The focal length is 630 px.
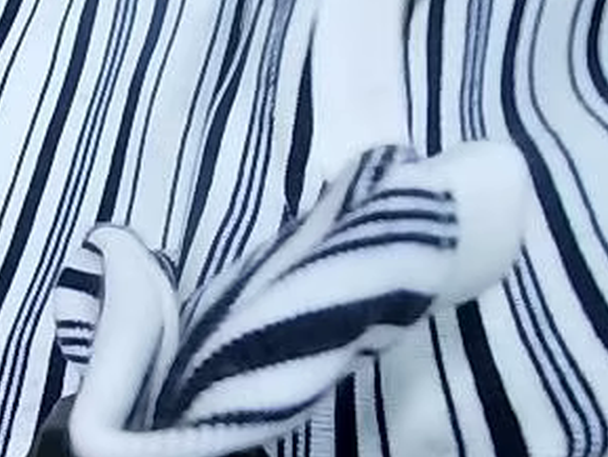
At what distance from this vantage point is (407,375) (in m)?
0.112

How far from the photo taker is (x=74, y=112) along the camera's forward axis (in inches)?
5.81

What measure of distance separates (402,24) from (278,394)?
12.2 centimetres

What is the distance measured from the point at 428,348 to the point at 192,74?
83 mm

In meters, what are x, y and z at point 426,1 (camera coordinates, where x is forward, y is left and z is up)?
(0.167, -0.026, 0.050)

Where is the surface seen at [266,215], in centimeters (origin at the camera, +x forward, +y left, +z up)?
(12.2, 0.7, 0.2)

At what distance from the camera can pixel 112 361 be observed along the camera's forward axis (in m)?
0.062

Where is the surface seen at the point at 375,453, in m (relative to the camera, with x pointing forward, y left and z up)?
(0.101, -0.012, -0.035)

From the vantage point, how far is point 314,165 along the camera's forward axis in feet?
0.429

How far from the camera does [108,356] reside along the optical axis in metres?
0.063

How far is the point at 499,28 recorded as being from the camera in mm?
164

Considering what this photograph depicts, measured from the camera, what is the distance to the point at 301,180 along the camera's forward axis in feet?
0.422

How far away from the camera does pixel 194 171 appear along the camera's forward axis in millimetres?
134

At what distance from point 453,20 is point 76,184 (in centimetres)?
9.2

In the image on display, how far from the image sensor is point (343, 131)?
0.140m
